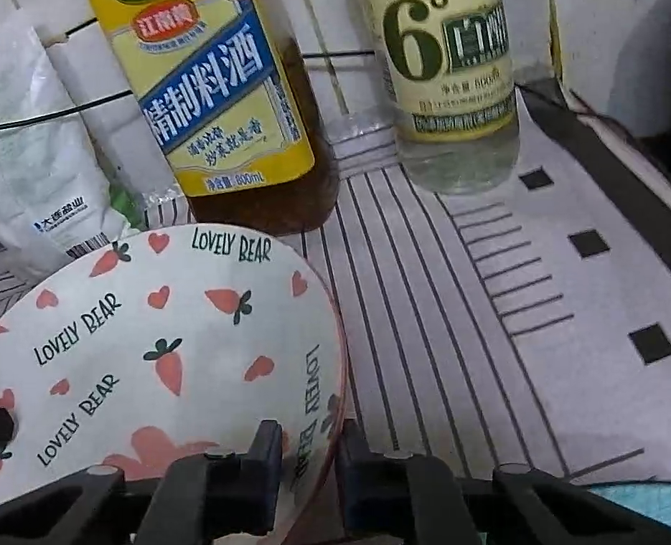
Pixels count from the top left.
> what is distance of the surface at (224, 6) to the camera
(A) 12.7 cm
(B) 8.2 cm
(C) 19.5 cm
(D) 29.9 cm
C
> Give an estimate of the distance between the surface at (626, 228) and the surface at (177, 138).
(A) 31.6 cm
(B) 21.0 cm
B
> which of the surface at (626, 512) and the surface at (177, 138) does the camera see from farther away
(A) the surface at (626, 512)
(B) the surface at (177, 138)
B
> Tell me if the surface at (15, 245) is nearer to the camera than 20 cm.
(A) Yes
(B) No
B
> The surface at (626, 228) is how far from the camera?
(A) 21.9 cm
(B) 15.4 cm
A
> Compared with the surface at (11, 337), is the surface at (281, 404) farther from the camera?
(A) Yes
(B) No
B
